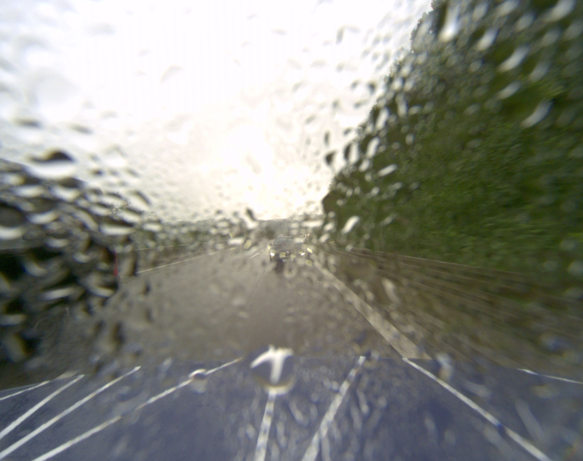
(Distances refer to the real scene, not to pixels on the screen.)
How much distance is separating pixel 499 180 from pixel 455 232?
197 cm

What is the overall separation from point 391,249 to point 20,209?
9860 millimetres

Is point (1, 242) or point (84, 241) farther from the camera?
point (84, 241)

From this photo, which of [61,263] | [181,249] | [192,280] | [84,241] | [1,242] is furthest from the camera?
[181,249]

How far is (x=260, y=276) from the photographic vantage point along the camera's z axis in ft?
30.8

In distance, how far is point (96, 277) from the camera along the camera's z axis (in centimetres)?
395

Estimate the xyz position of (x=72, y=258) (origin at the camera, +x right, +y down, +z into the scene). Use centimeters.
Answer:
(-348, 44, 366)

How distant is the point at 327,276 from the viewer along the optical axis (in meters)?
9.31

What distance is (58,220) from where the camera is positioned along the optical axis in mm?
3522

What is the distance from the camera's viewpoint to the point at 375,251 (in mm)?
10336

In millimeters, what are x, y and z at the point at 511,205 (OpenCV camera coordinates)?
(4840, -552, 5493)

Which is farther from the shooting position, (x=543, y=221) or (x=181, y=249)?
(x=181, y=249)

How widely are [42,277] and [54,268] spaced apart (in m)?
0.27

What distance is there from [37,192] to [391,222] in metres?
12.3

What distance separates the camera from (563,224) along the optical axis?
4.77 metres

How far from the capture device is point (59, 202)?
142 inches

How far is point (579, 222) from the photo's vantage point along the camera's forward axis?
14.7 ft

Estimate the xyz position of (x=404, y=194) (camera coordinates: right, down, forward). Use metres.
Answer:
(6.08, -1.91, 13.26)

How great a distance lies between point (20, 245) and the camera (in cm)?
291

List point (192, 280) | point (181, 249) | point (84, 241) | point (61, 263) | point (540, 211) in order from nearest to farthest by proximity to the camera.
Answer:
1. point (61, 263)
2. point (84, 241)
3. point (540, 211)
4. point (192, 280)
5. point (181, 249)

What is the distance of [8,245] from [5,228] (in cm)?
22

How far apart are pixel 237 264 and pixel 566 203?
12252 millimetres

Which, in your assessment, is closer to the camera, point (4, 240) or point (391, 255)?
point (4, 240)
